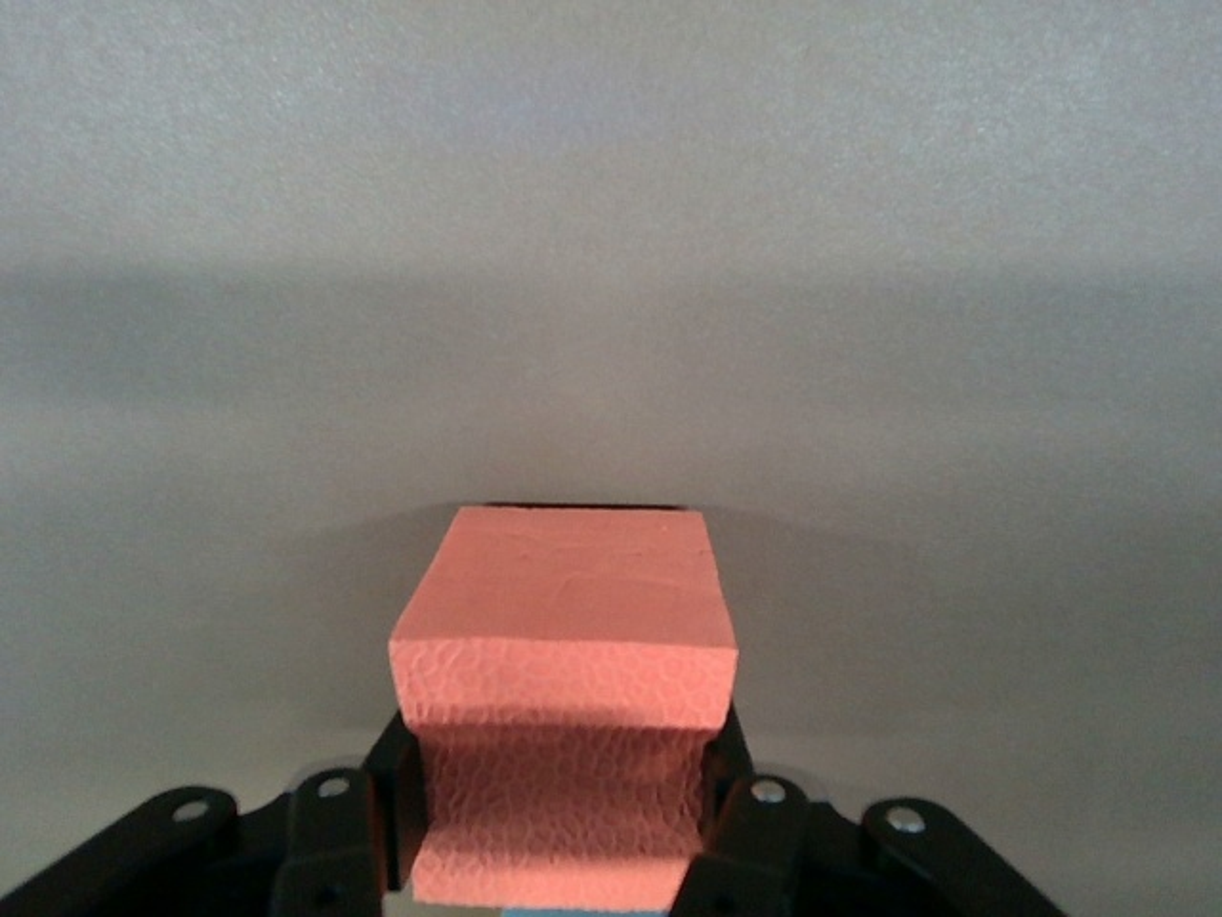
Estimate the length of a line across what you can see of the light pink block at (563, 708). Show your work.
Real span ~ 5.8 cm
Endpoints: (401, 708), (726, 708)
Apparent span = 726 - 401 = 325 px
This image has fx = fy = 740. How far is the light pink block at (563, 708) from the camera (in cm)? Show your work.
Depth = focal length * real span / apparent span = 740 * 5.8 / 325 = 13.2 cm
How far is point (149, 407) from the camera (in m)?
0.18
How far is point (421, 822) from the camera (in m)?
0.14
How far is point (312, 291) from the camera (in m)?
0.17
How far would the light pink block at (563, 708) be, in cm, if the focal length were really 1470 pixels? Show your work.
Depth = focal length * real span / apparent span = 1470 * 5.8 / 325 = 26.2 cm
